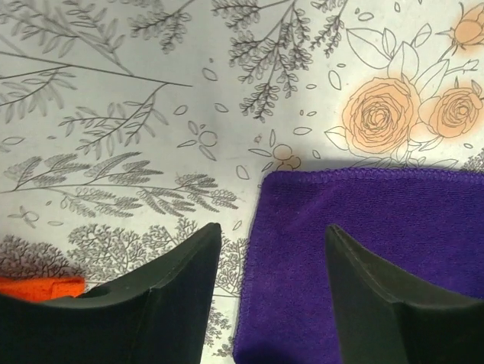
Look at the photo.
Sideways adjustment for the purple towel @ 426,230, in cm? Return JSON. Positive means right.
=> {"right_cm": 9.4}
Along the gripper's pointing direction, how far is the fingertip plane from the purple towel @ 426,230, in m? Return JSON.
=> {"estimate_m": 0.029}
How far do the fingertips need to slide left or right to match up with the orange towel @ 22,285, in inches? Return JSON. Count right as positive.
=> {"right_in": -5.0}
